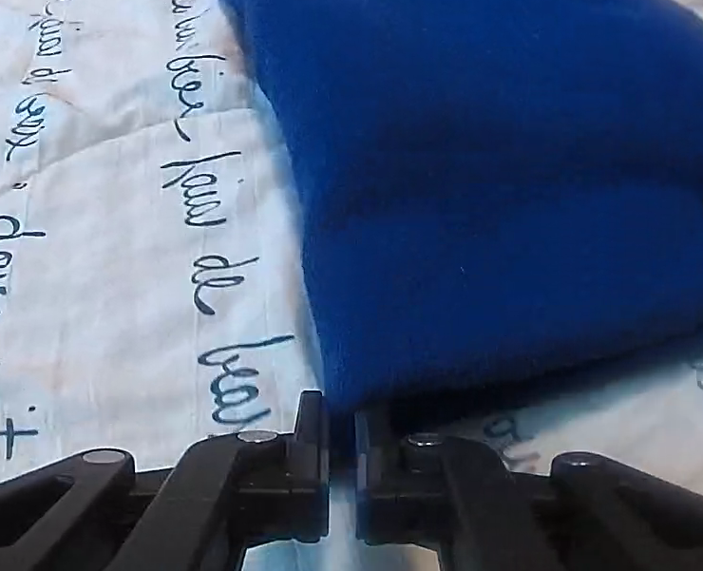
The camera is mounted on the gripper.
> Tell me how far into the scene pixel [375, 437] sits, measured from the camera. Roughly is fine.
The depth is 122 millimetres.
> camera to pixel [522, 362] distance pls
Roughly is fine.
The camera is 169 millimetres from pixel [522, 362].
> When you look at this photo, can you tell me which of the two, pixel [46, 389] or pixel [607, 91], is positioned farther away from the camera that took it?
Pixel [607, 91] lies farther out.
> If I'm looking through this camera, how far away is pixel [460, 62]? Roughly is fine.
Estimated at 246 millimetres.
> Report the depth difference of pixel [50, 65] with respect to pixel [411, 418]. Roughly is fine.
It's 117 millimetres deeper.
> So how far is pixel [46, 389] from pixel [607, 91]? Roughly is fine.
Roughly 210 millimetres.
